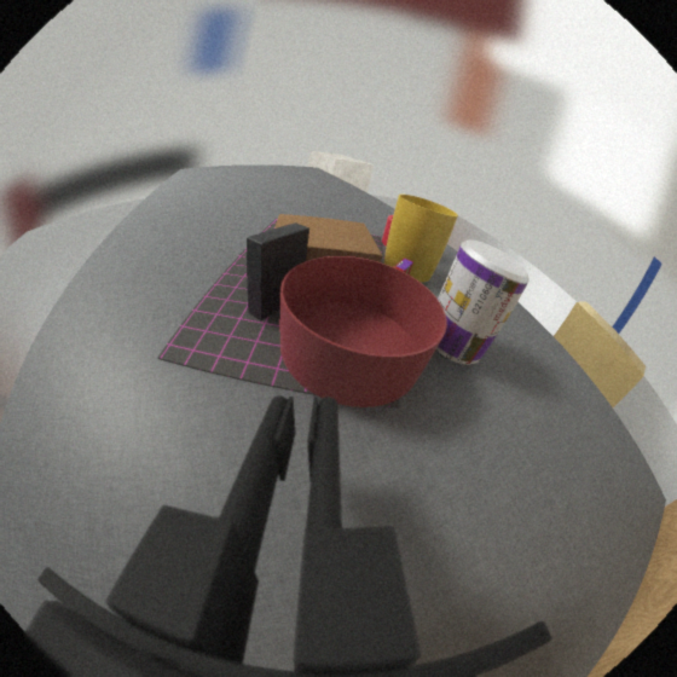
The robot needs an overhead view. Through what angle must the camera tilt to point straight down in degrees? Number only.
48
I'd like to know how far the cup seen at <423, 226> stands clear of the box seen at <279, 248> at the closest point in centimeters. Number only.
14.8
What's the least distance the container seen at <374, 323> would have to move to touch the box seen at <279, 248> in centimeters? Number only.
1.6
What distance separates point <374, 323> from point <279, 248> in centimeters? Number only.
12.1
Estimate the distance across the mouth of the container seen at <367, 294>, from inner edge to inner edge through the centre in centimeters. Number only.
13.1
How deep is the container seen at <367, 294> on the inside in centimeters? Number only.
5.5
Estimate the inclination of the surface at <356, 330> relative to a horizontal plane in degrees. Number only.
0
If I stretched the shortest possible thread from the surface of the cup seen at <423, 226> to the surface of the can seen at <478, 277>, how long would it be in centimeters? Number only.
8.1
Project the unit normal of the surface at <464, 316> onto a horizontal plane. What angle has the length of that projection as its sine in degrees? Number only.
90
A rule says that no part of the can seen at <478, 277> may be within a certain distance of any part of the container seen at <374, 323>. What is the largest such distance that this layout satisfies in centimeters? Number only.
1.7
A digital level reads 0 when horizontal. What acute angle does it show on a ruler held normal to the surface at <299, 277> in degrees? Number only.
1
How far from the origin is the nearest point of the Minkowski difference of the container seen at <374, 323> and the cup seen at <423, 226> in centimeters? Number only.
10.1
